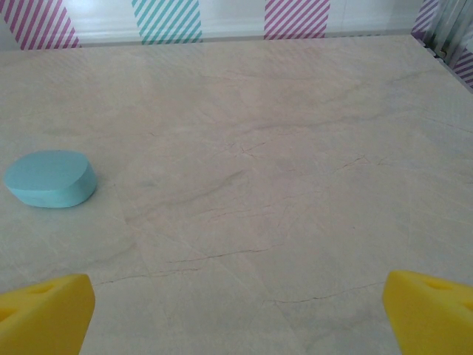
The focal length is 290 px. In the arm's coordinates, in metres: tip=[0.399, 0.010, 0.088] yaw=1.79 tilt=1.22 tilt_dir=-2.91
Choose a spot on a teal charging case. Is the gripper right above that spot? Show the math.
Teal charging case: at (52, 179)
Where the gripper would land: (240, 350)
Offset right in the image ≈ -0.129 m
Offset up in the image ≈ 0.100 m
Image right, in the arm's axes = (cos(yaw), sin(yaw)) = (cos(1.79), sin(1.79)) = (-0.217, 0.976)
Image up, in the arm's axes = (-sin(yaw), cos(yaw)) = (-0.976, -0.217)
Move = offset right × image right + offset up × image up = -0.129 × (-0.217, 0.976) + 0.100 × (-0.976, -0.217) = (-0.070, -0.148) m
Target = tip + move = (0.399, 0.010) + (-0.070, -0.148) = (0.329, -0.138) m
Distance to move = √((-0.070)² + (-0.148)²) = 0.164 m
Lined up (within 0.02 m)? 0.164 ≥ 0.02, so no
